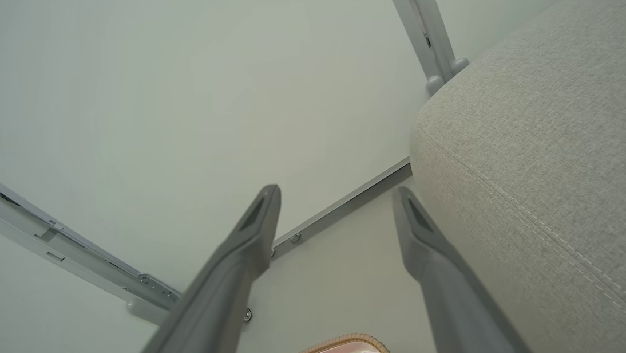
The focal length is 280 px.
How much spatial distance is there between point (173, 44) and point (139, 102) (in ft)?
0.48

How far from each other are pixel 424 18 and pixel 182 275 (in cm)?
94.4

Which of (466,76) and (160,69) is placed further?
(160,69)

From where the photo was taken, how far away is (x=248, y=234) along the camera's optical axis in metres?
0.09

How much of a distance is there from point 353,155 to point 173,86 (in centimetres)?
44.2

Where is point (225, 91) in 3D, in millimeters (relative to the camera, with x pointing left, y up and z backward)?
(188, 184, -612)

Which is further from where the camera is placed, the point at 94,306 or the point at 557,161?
the point at 94,306

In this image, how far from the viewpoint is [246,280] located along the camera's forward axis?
0.265 feet

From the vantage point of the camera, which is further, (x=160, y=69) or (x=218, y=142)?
(x=218, y=142)

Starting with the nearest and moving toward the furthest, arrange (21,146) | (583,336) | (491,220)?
(583,336)
(491,220)
(21,146)

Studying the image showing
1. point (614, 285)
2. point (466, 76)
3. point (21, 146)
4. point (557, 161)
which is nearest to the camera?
point (614, 285)

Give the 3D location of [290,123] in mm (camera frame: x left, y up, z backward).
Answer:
(52, 125, -664)

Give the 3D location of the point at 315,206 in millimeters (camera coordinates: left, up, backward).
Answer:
(-9, -83, -794)

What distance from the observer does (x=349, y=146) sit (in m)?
0.71

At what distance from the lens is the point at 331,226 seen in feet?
2.83

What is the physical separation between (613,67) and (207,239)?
2.799 feet

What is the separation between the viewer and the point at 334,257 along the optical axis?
2.504ft

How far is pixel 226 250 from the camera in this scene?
0.263 ft

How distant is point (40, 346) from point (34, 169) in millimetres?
375

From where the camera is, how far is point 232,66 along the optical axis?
58.8 centimetres

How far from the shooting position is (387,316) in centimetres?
56.2

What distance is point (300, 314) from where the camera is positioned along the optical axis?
0.70 metres

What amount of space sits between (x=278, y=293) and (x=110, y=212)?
48.6cm
